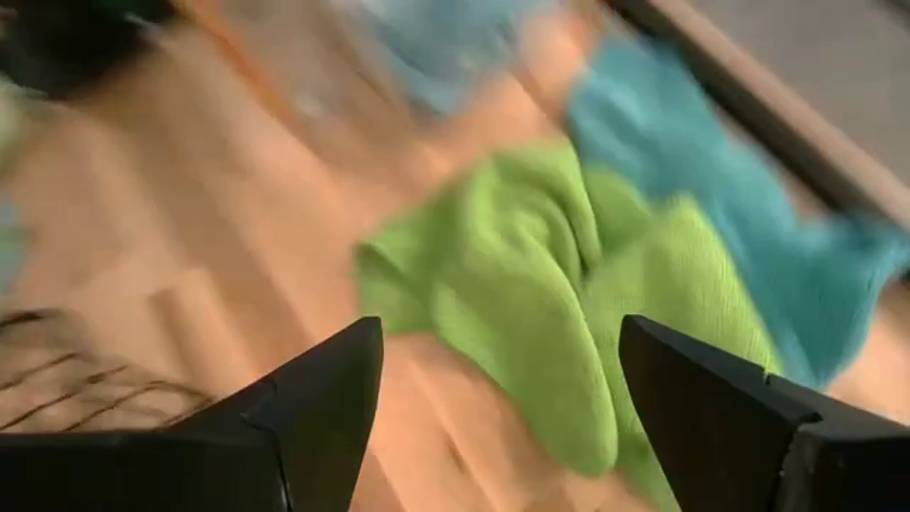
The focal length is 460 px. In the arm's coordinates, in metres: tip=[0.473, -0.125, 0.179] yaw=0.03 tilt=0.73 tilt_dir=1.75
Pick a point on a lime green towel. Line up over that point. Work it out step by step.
Lime green towel: at (514, 269)
Going straight down, the gripper lands at: (519, 390)
Offset right in the picture: about 0.000 m
Offset up in the picture: about 0.059 m
Picture right, in the arm's axes = (cos(yaw), sin(yaw)) = (cos(0.03), sin(0.03)) = (1.000, 0.030)
Picture up, in the arm's axes = (-sin(yaw), cos(yaw)) = (-0.030, 1.000)
Move = offset right * picture right + offset up * picture up = 0.000 * (1.000, 0.030) + 0.059 * (-0.030, 1.000) = (-0.002, 0.059) m
New position = tip + move = (0.473, -0.125) + (-0.002, 0.059) = (0.471, -0.066) m
Distance to move = sqrt((-0.002)^2 + 0.059^2) = 0.059 m
Lined up to begin with (within 0.02 m)? 0.059 >= 0.02, so no
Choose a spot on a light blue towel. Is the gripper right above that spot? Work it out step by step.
Light blue towel: at (816, 268)
Going straight down, the gripper lands at: (519, 390)
Offset right in the picture: about 0.155 m
Offset up in the picture: about 0.057 m
Picture right, in the arm's axes = (cos(yaw), sin(yaw)) = (cos(0.03), sin(0.03)) = (1.000, 0.030)
Picture up, in the arm's axes = (-sin(yaw), cos(yaw)) = (-0.030, 1.000)
Move = offset right * picture right + offset up * picture up = 0.155 * (1.000, 0.030) + 0.057 * (-0.030, 1.000) = (0.153, 0.062) m
New position = tip + move = (0.473, -0.125) + (0.153, 0.062) = (0.626, -0.063) m
Distance to move = sqrt(0.153^2 + 0.062^2) = 0.165 m
Lined up (within 0.02 m)? 0.165 >= 0.02, so no
